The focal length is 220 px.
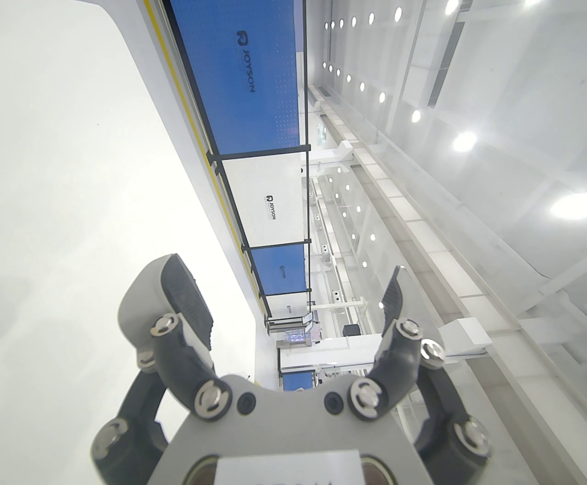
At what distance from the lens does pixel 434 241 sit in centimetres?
430.4

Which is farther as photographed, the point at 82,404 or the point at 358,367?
the point at 358,367

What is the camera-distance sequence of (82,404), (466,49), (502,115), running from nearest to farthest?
(82,404)
(502,115)
(466,49)

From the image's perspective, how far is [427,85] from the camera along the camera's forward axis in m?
4.051

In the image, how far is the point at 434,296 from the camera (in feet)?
14.374

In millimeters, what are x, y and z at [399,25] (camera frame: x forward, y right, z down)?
(4428, 2358, -5086)

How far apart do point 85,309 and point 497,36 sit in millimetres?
5122

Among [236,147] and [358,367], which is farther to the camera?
[358,367]

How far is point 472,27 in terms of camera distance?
9.999 feet

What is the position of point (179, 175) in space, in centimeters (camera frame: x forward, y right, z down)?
(42.7, -23.3, -16.8)

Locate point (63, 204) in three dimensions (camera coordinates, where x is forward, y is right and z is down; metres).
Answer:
(0.195, -0.219, -0.050)

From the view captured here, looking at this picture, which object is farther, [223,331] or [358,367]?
[358,367]

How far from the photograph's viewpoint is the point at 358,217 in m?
6.594

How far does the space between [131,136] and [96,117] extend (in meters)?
0.059

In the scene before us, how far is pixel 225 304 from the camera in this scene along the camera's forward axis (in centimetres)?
61.8

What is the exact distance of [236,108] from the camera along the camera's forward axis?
6.263ft

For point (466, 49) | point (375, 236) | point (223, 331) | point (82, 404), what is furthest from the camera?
point (375, 236)

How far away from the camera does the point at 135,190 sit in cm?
29.4

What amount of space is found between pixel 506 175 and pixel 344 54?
22.037ft

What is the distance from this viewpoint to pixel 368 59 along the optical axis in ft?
18.442

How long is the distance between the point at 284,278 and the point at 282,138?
2066 millimetres

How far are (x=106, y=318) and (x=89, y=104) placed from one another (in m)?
0.245

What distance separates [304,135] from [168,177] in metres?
2.020
